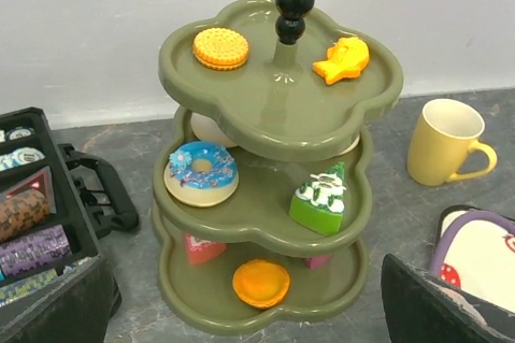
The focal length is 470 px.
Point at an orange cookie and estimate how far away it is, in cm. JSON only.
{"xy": [219, 44], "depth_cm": 39.2}
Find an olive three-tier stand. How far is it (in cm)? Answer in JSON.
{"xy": [292, 119], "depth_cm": 35.5}
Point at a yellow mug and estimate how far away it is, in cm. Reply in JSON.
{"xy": [444, 143], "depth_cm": 59.0}
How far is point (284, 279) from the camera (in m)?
0.512
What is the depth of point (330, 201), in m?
0.410
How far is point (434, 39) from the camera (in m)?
0.752
